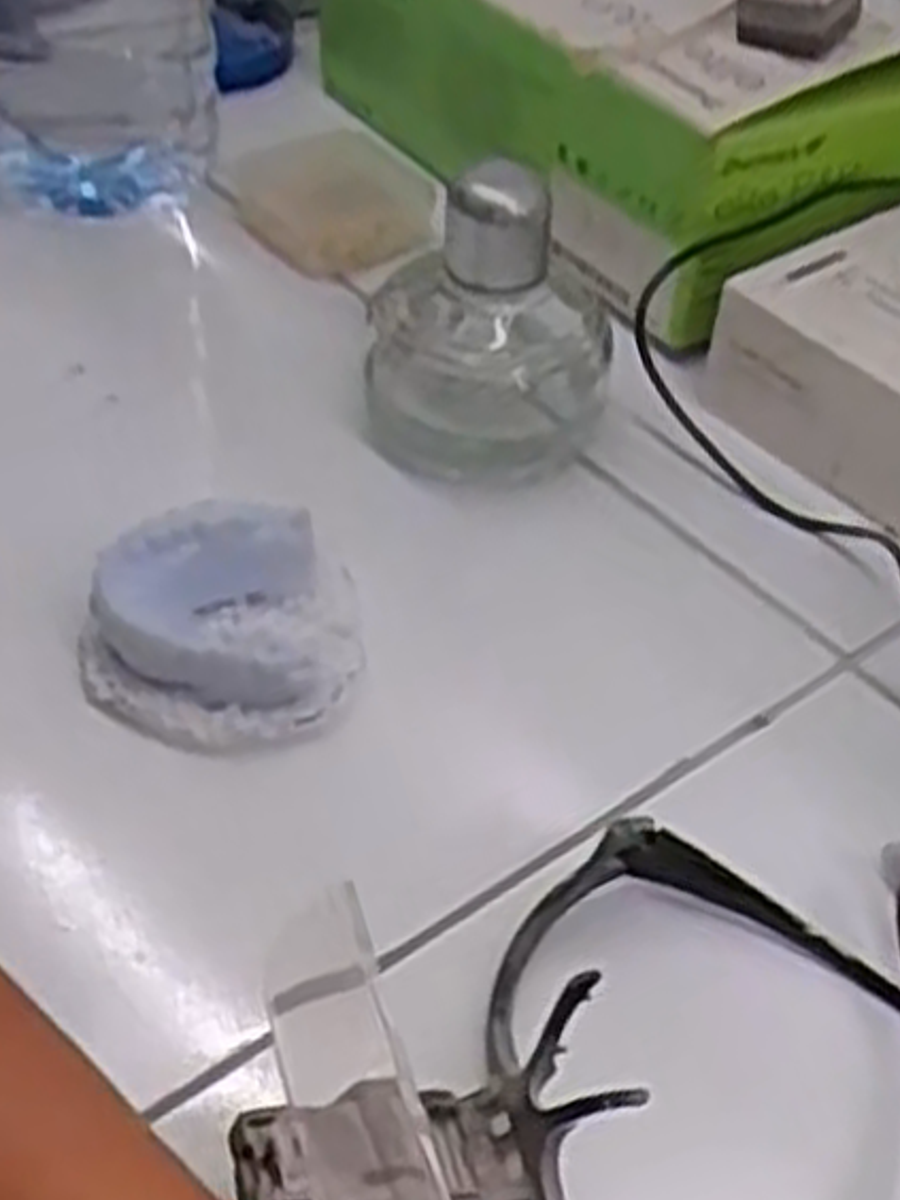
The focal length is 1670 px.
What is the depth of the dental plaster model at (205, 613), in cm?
43.1
